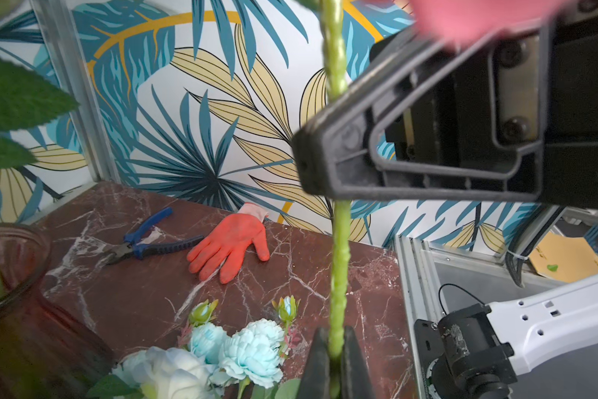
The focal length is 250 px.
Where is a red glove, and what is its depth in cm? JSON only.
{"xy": [238, 231], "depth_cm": 53.8}
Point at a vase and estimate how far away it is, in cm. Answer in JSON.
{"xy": [42, 358], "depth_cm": 22.1}
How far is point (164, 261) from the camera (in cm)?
46.1
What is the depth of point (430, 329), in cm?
46.0
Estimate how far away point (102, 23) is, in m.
0.464
